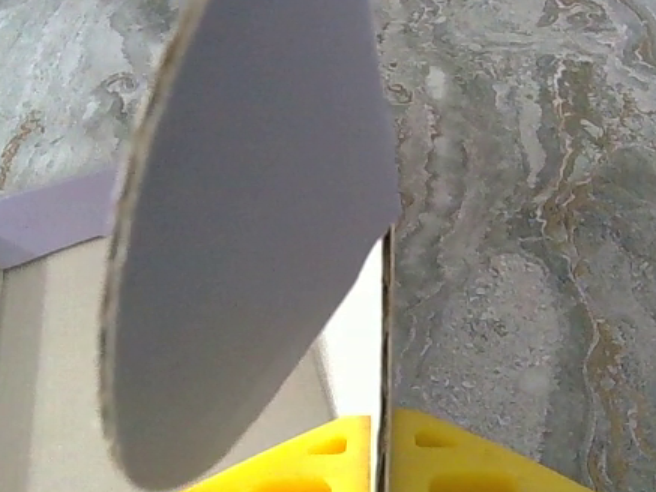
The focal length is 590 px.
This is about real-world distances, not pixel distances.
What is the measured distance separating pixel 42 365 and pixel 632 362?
0.250 meters

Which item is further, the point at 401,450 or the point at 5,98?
the point at 5,98

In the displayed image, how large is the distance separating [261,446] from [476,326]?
0.334ft

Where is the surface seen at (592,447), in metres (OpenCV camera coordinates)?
(0.099, 0.076, 0.215)

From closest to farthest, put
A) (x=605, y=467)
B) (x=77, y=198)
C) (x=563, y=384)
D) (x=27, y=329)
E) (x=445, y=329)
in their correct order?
(x=605, y=467), (x=563, y=384), (x=445, y=329), (x=27, y=329), (x=77, y=198)

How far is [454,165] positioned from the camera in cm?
31.3

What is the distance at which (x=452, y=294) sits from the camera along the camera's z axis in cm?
26.4

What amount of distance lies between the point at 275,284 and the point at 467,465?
3.4 cm

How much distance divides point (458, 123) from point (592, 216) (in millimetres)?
95

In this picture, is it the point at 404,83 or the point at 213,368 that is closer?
the point at 213,368

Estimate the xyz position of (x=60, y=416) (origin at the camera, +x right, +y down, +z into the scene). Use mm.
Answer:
(-108, 69, 248)

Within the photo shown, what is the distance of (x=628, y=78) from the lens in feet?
1.102

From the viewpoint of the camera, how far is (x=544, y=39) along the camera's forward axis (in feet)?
1.213

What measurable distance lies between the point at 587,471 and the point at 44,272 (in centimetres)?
26.1

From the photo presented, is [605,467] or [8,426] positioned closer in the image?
[605,467]

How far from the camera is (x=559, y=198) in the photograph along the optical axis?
0.288 meters

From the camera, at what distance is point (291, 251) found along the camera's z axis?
6.6cm

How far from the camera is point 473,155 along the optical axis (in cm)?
31.5

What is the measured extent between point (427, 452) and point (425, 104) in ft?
0.968

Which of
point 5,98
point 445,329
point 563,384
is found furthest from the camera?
point 5,98

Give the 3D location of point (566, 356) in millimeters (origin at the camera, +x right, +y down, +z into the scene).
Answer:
(99, 46, 238)

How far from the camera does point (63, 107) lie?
395 millimetres

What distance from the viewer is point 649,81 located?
331 millimetres
